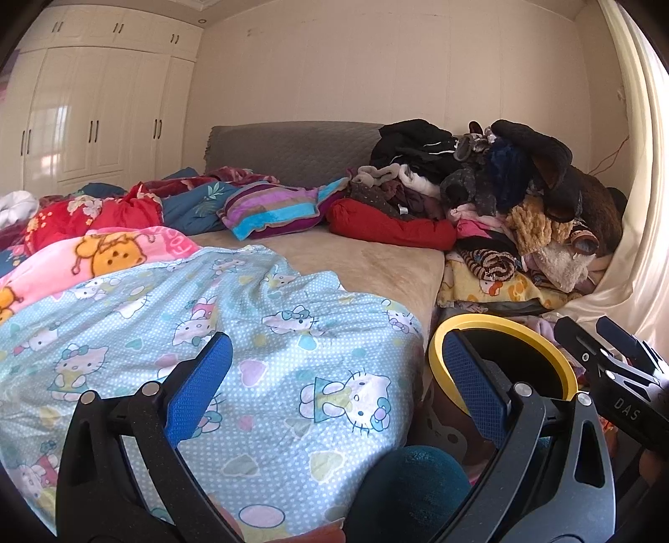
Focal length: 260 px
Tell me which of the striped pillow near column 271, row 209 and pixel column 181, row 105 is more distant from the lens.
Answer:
Pixel column 181, row 105
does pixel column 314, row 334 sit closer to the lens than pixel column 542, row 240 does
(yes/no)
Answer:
Yes
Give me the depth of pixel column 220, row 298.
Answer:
43.3 cm
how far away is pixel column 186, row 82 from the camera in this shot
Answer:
210.9 cm
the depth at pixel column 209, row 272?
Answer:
52.3 cm
